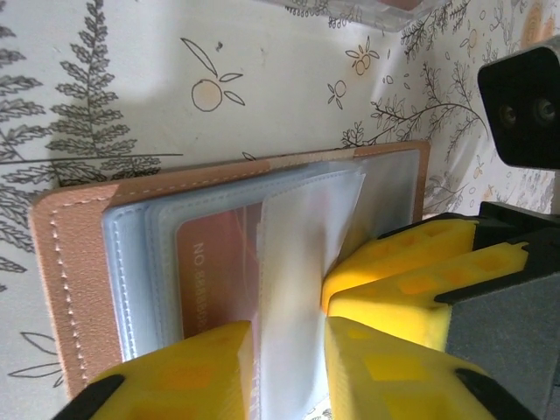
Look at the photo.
Input: Which is more close to camera, the surface at x=254, y=398 or the card holder at x=74, y=271?
Output: card holder at x=74, y=271
Input: What depth would a depth sensor at the camera report for the surface at x=164, y=47? In centimetres, please. A rough figure will do.
Output: 8
Input: Estimate depth: the surface at x=178, y=300. In centimetres, please. A rough figure will do.
Output: 8
Input: Taking 5.9 cm as the threshold, is the surface at x=440, y=301 beyond it from the camera?
Output: Yep
Input: Could you work out the distance between the card holder at x=74, y=271 and the surface at x=254, y=398? In centimetres, please. A rough figure will do.
Output: 8
Input: From the camera, how far is the surface at x=83, y=274? In centimetres, please. A rough figure will do.
Output: 7
Input: The surface at x=164, y=47 and the surface at x=440, y=301: distance? In centimetres, please. A rough figure will do.
Output: 9
